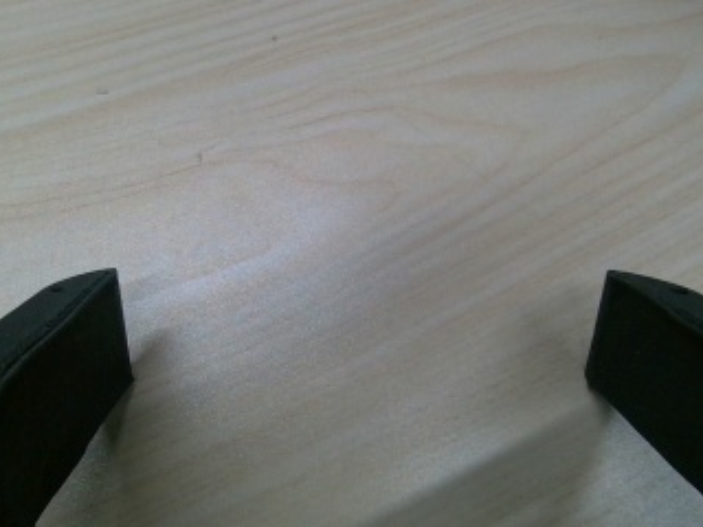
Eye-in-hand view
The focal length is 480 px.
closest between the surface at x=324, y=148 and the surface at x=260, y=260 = surface at x=260, y=260
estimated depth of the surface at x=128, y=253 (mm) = 147
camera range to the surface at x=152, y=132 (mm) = 172
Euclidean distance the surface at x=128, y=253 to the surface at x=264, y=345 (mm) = 54
